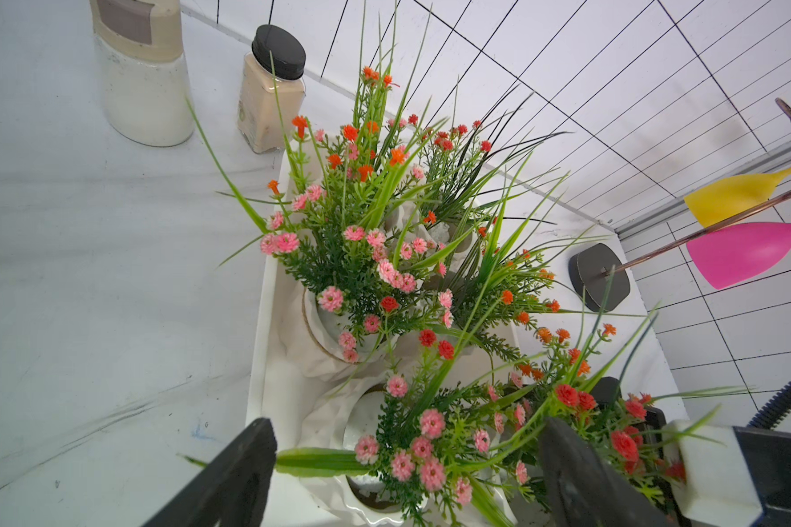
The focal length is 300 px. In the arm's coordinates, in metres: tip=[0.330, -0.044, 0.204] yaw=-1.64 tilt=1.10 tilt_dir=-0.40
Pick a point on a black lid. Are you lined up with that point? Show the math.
Black lid: at (275, 40)
Going straight down, the gripper lands at: (271, 442)
Gap right in the image ≈ -0.077 m
Gap up in the image ≈ 0.268 m
Image right, in the arm's axes = (cos(yaw), sin(yaw)) = (cos(-1.64), sin(-1.64)) = (-0.069, -0.998)
Image up, in the arm's axes = (-sin(yaw), cos(yaw)) = (0.998, -0.069)
Move = gap right × image right + gap up × image up = -0.077 × (-0.069, -0.998) + 0.268 × (0.998, -0.069) = (0.273, 0.058) m
Goal = tip + move = (0.330, -0.044) + (0.273, 0.058) = (0.603, 0.014) m
Length of the move = √(0.273² + 0.058²) = 0.279 m
Lined up (within 0.02 m)? 0.279 ≥ 0.02, so no
